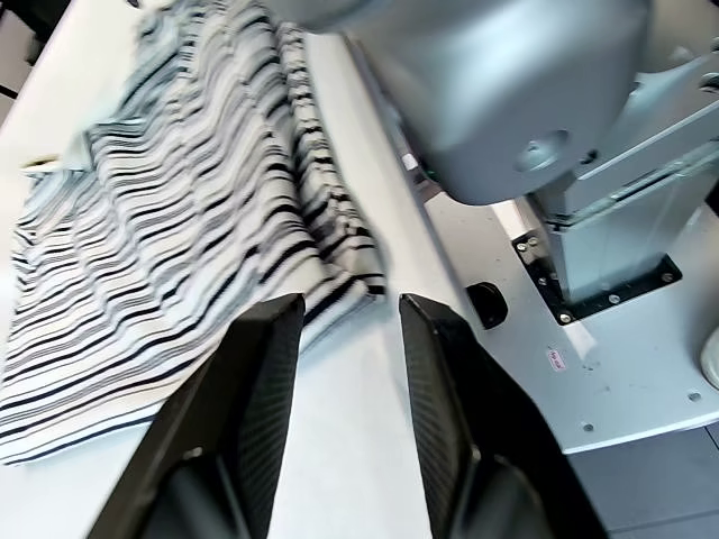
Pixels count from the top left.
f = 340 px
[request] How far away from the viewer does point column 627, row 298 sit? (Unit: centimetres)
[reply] 57.6
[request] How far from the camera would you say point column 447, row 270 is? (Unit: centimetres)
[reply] 13.7
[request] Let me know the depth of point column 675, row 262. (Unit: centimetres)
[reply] 56.4
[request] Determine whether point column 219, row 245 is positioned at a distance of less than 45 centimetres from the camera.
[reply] yes
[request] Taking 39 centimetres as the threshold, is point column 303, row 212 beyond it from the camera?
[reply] no
